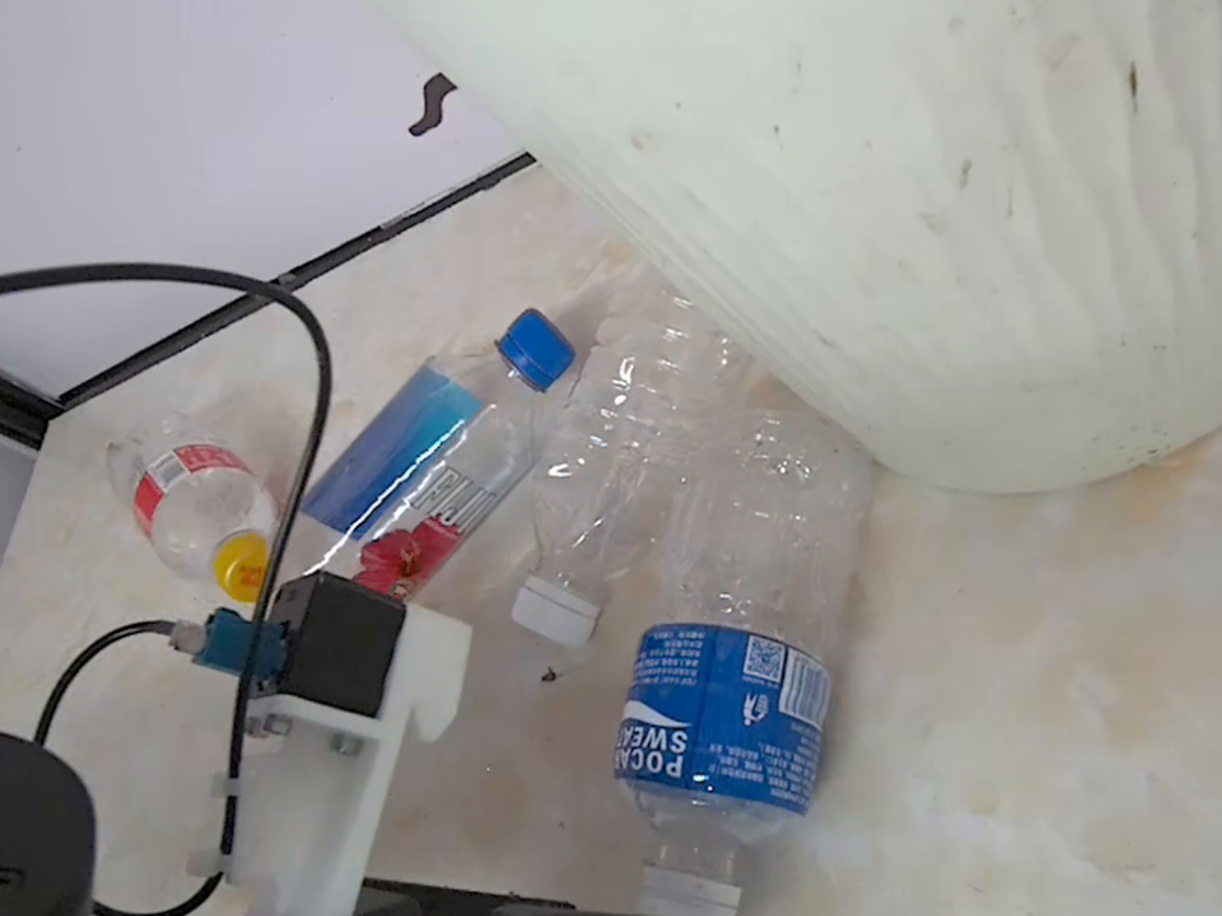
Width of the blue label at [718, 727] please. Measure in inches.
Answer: roughly 2.4 in
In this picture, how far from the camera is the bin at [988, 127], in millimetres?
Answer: roughly 196 mm
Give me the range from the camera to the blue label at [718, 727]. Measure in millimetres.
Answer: roughly 304 mm
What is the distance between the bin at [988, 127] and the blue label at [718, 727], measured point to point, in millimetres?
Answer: roughly 176 mm
